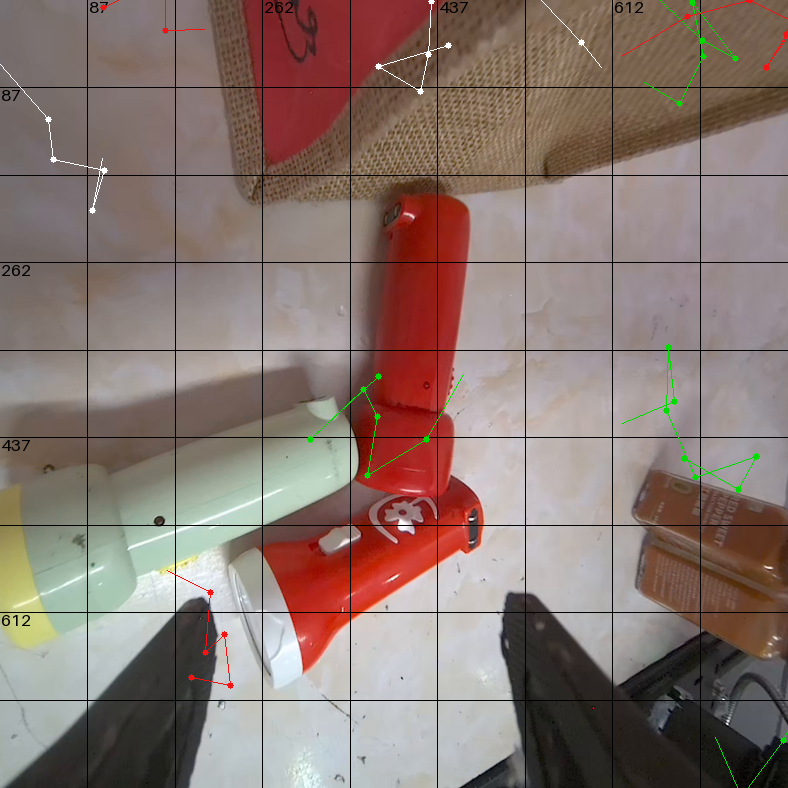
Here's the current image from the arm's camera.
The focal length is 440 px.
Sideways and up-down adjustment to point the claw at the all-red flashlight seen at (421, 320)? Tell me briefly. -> Slide 1.1 inches right and 0.9 inches up.
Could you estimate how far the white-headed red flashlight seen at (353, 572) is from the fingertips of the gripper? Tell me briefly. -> roughly 3.4 inches
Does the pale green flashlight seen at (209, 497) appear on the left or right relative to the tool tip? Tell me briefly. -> The answer is left.
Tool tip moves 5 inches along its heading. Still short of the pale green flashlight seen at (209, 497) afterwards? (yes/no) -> no
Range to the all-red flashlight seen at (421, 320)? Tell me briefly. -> 7.4 inches, roughly.
